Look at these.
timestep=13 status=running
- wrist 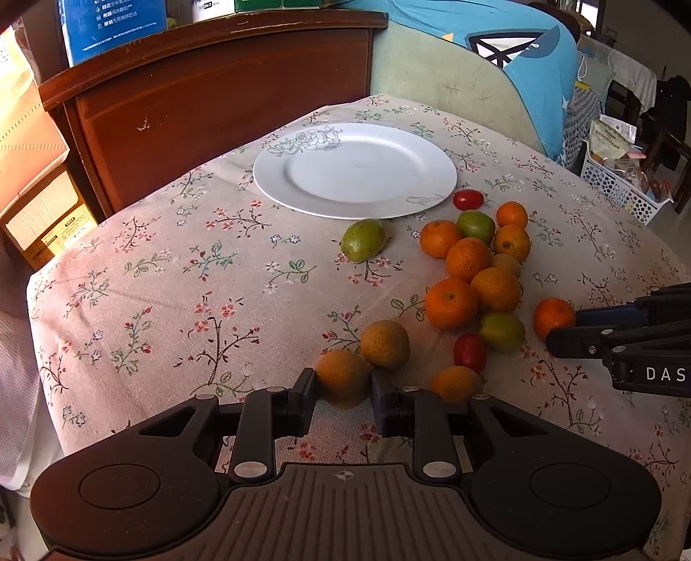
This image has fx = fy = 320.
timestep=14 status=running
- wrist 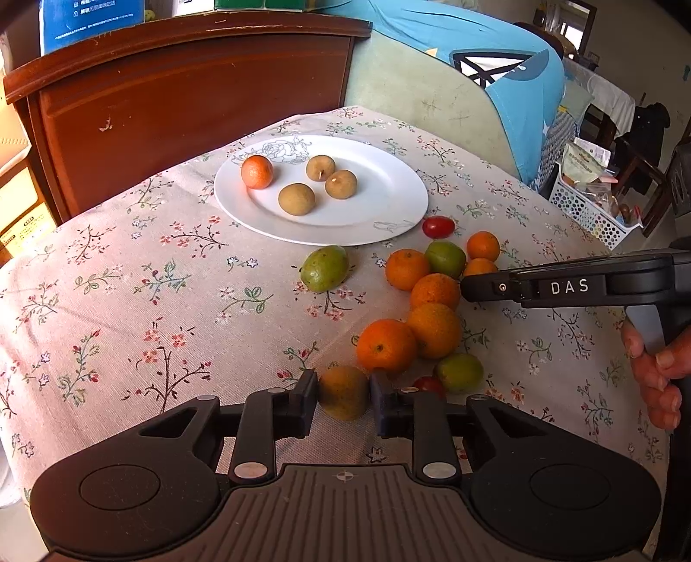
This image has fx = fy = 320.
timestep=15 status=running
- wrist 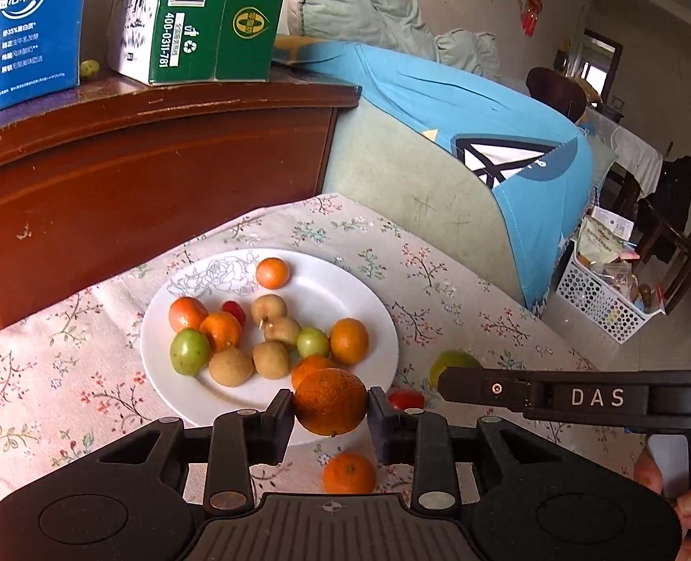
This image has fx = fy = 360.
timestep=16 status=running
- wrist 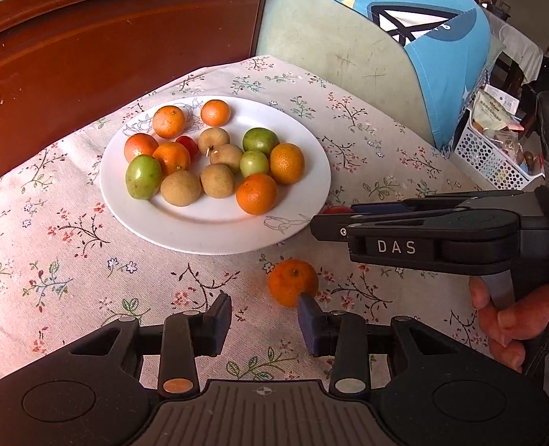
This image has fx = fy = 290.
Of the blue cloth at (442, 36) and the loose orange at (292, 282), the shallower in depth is the loose orange.
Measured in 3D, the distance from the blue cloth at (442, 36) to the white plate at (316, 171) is twenty-four centimetres.
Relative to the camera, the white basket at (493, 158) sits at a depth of ninety-three centimetres.
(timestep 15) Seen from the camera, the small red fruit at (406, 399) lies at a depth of twenty-four centimetres.
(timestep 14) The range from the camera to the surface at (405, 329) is eighteen centimetres.
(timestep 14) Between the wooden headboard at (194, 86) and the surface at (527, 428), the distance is thirty-nine centimetres.
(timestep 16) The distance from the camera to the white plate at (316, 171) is twenty-six centimetres.
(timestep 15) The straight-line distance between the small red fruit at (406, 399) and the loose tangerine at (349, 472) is eight centimetres.
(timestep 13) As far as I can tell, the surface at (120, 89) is twenty centimetres from the camera.
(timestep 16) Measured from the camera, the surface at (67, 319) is fifteen centimetres away.
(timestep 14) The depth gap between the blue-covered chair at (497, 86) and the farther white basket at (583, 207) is sixty-four centimetres.
